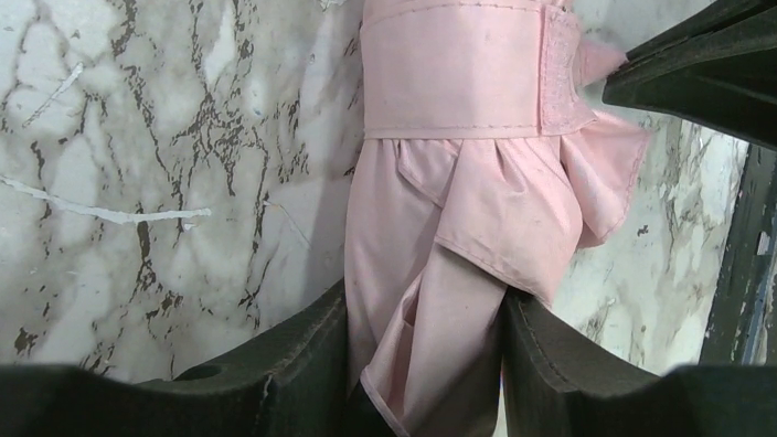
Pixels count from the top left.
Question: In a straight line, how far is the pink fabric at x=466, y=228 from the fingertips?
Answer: Around 5.4 centimeters to the pink fabric at x=466, y=228.

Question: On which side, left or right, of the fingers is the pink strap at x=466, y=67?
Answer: Looks like right.

